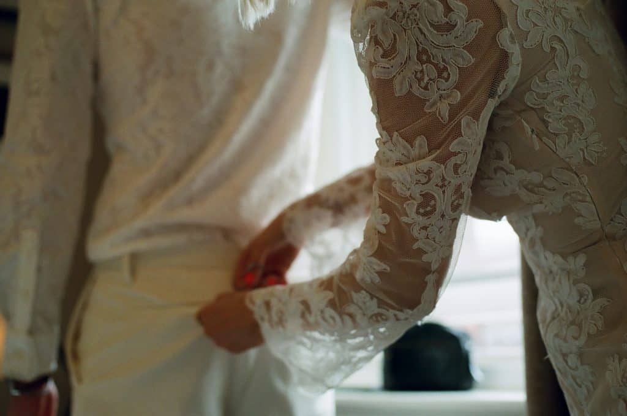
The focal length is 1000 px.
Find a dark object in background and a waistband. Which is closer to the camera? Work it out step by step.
Dark object in background: pixel (429, 361), depth ≈ 269.8 cm
Waistband: pixel (174, 258), depth ≈ 212.4 cm
Compare the depths: 212.4 < 269.8
Closer to the camera: waistband
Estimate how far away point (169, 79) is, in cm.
214.7
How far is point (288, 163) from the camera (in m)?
2.235
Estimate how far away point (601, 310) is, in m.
1.636
